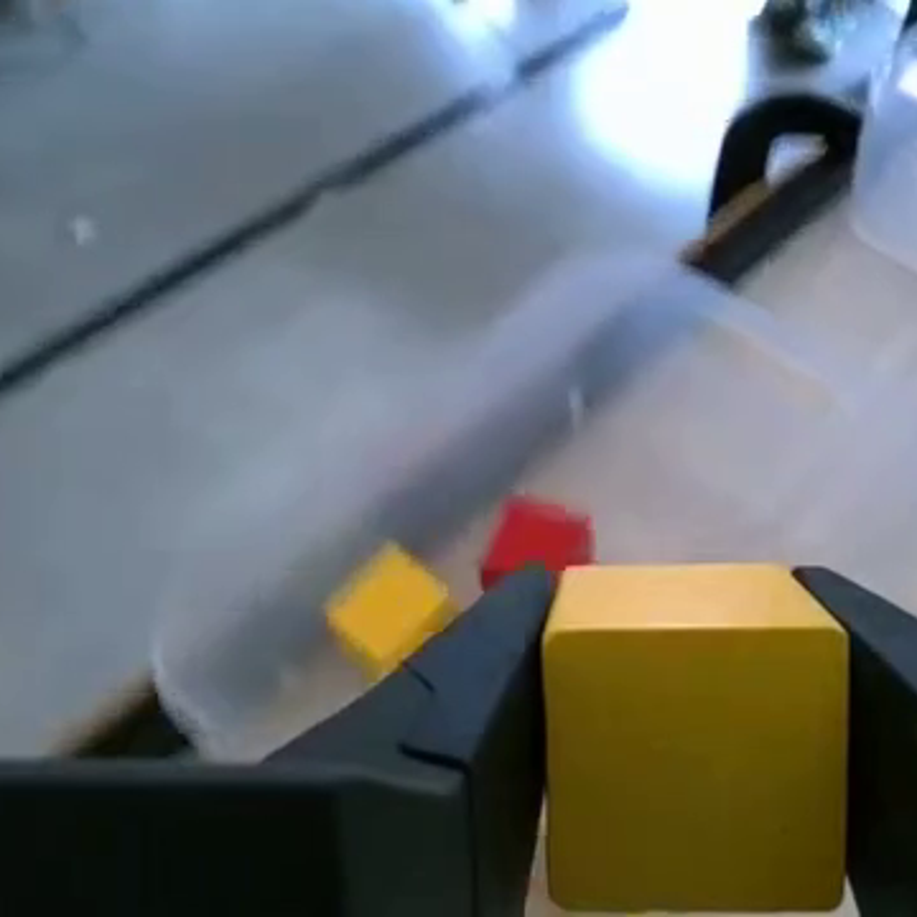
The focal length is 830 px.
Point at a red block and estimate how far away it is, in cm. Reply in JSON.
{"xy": [533, 541], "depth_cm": 25.5}
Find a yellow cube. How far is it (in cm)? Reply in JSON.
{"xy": [694, 727], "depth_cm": 7.8}
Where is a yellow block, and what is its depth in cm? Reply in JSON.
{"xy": [388, 607], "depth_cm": 24.2}
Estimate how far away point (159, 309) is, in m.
1.541
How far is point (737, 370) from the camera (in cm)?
34.8
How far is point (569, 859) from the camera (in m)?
0.079
